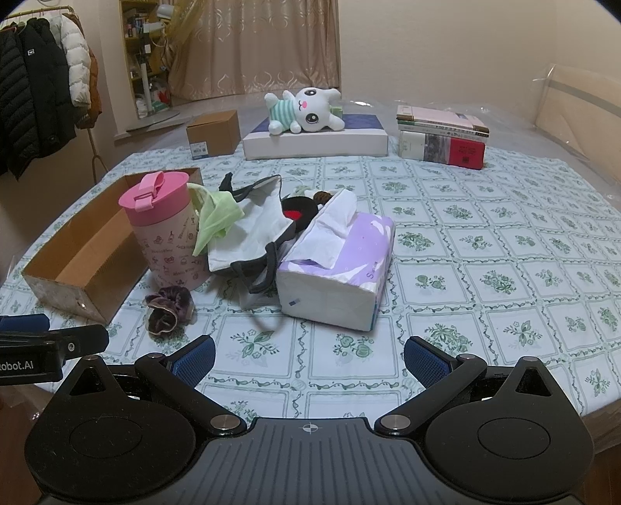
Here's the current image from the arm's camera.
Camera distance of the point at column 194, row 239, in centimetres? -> 33.9 centimetres
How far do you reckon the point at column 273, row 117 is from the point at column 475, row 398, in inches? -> 28.7 inches
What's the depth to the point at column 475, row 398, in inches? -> 3.0 inches
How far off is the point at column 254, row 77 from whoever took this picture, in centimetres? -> 188.1 centimetres
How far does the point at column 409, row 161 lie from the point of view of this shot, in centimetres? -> 62.1 centimetres
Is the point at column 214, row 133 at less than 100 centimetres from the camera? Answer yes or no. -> yes
